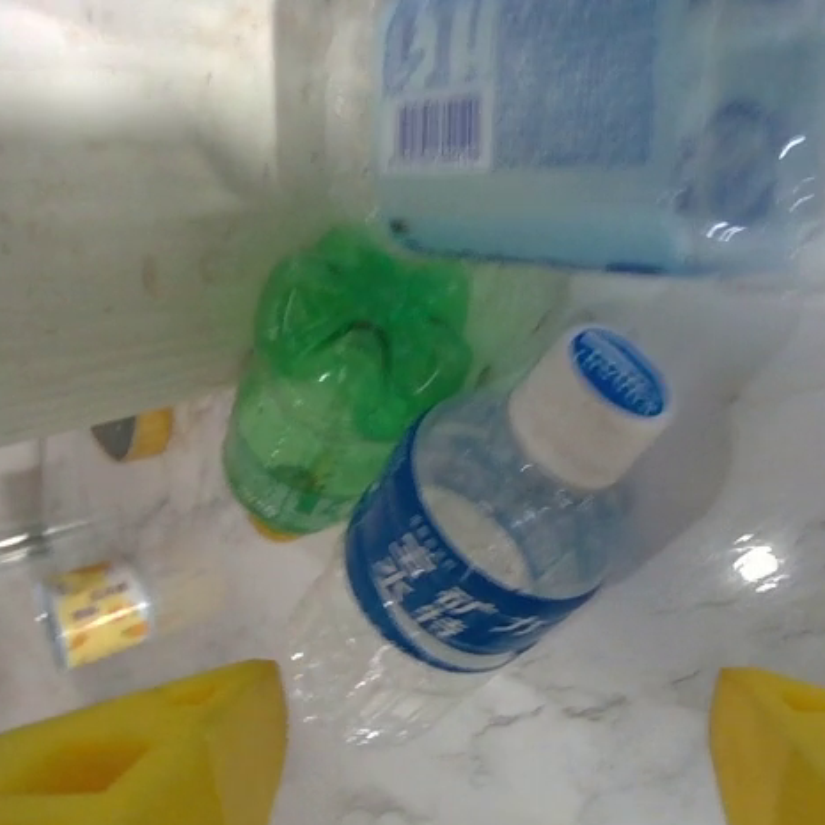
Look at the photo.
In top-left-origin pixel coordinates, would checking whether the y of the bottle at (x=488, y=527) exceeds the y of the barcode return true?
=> yes
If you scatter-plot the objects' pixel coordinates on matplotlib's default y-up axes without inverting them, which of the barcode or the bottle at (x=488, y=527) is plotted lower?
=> the barcode
